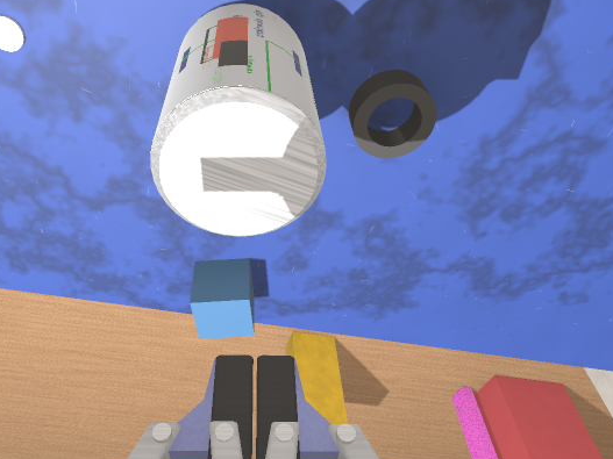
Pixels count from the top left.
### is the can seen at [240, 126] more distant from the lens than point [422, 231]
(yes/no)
no

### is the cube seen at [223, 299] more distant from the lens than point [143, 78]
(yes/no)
yes

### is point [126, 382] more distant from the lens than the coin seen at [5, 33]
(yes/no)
yes

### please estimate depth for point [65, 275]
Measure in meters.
about 0.378 meters

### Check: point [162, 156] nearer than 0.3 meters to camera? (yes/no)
yes

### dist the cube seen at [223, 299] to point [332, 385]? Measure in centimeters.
about 134.0 centimeters

